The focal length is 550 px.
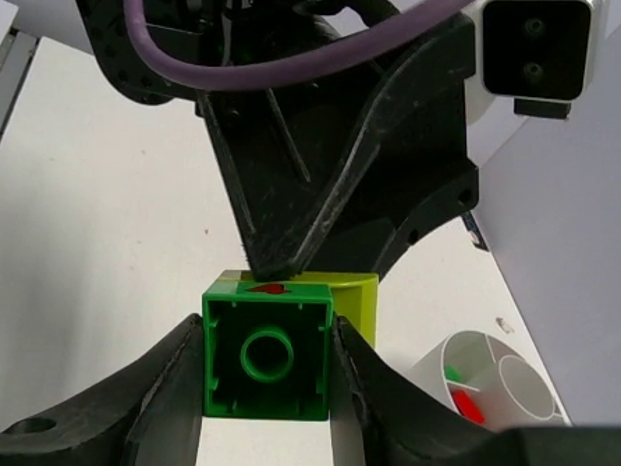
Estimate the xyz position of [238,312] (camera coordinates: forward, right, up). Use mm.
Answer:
(134, -18, -20)

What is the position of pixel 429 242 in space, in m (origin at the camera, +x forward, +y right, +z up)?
(0.803, 0.173, -0.015)

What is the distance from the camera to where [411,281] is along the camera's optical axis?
71.0cm

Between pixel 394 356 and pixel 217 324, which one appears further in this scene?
pixel 394 356

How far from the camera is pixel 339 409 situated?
114mm

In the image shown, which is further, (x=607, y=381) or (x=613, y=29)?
(x=613, y=29)

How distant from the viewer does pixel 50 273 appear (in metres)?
0.440

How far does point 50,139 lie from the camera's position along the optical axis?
54.7cm

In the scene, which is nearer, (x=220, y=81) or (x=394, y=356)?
(x=220, y=81)

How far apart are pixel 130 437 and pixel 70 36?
0.735 meters

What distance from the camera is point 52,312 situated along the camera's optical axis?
417 mm

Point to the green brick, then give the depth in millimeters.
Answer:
(268,344), 137 millimeters

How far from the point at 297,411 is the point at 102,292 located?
36.5 centimetres

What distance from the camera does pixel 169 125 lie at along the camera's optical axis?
66.7cm

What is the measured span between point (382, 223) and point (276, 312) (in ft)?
0.299

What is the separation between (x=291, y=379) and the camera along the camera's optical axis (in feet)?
0.445

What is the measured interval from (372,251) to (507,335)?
605mm

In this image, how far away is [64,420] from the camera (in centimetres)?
7.5
